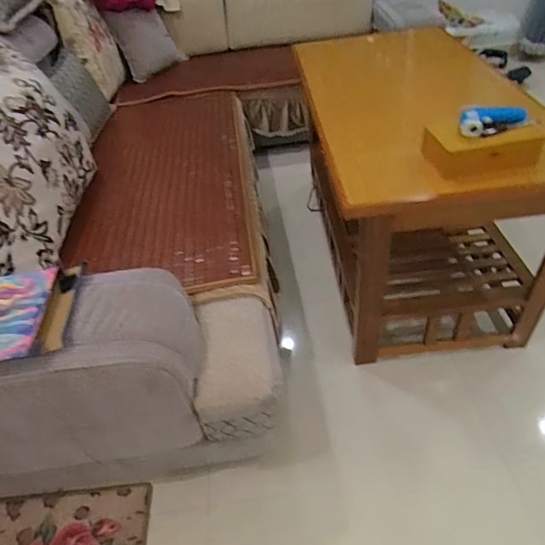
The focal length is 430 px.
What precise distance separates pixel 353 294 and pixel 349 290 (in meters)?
0.02

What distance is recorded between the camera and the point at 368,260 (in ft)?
4.08

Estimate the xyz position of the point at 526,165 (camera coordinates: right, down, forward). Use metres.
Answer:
(0.591, -0.248, 1.002)

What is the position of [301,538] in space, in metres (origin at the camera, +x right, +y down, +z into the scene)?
(0.075, 0.703, 1.139)

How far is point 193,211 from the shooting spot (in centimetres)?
156.8

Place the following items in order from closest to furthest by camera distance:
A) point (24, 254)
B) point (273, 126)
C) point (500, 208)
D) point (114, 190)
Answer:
1. point (500, 208)
2. point (24, 254)
3. point (114, 190)
4. point (273, 126)

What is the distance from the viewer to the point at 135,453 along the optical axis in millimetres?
1101

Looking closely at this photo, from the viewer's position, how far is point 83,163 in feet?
5.42

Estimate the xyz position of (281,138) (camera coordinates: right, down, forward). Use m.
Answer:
(0.052, -0.798, 2.561)

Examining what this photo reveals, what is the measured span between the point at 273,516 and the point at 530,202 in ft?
3.45

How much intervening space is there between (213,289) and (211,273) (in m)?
0.08

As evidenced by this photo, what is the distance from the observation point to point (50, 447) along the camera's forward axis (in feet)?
3.36

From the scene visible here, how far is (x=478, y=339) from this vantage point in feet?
4.62

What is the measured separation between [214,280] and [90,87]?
1.57 m

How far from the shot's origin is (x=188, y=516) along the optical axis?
120.6 centimetres

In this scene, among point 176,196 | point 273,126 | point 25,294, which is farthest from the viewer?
point 273,126

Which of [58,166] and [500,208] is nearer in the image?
[500,208]

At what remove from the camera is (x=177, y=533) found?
1178 mm

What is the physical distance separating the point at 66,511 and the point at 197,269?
0.78 metres

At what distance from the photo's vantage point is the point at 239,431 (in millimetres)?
1071

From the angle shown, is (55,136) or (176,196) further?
(176,196)

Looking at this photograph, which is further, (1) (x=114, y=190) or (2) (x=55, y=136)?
(1) (x=114, y=190)

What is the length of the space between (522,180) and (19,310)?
1.19 m
